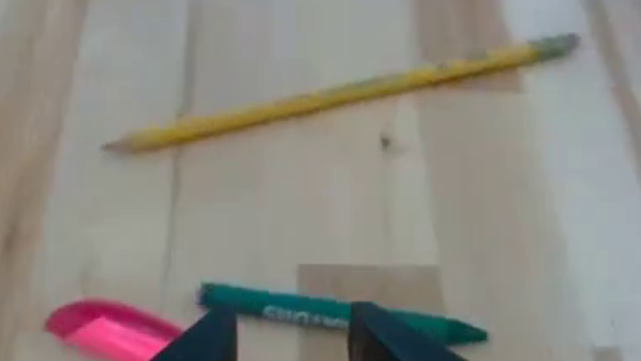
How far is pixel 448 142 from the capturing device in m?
0.215

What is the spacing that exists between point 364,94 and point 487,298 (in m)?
0.089

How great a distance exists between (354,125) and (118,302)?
0.354 feet

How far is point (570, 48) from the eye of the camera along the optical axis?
0.248 m

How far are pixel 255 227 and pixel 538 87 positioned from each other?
128 mm

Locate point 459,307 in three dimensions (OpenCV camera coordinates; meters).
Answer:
(0.044, 0.041, 0.179)

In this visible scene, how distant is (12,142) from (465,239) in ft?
0.543

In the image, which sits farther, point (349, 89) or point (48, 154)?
point (349, 89)

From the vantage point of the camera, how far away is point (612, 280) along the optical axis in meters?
0.191

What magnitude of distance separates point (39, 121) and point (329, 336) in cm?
13.3

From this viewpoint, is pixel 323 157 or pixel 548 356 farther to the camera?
pixel 323 157

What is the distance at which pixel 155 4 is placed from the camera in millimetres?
238

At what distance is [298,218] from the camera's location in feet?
0.622

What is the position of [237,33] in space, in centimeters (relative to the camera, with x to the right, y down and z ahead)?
(-3.5, -6.1, 23.3)

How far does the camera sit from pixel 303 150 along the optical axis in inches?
8.09

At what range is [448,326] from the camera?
17.2 centimetres

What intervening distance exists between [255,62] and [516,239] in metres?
0.118

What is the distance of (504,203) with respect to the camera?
0.665 ft

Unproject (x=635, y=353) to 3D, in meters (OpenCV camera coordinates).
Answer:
(0.096, 0.054, 0.178)

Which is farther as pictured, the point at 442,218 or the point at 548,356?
the point at 442,218

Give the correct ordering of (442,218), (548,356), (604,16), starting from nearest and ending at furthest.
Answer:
(548,356) → (442,218) → (604,16)

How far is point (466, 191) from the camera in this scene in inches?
8.02

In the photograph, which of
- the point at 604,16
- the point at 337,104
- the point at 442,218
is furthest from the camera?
the point at 604,16
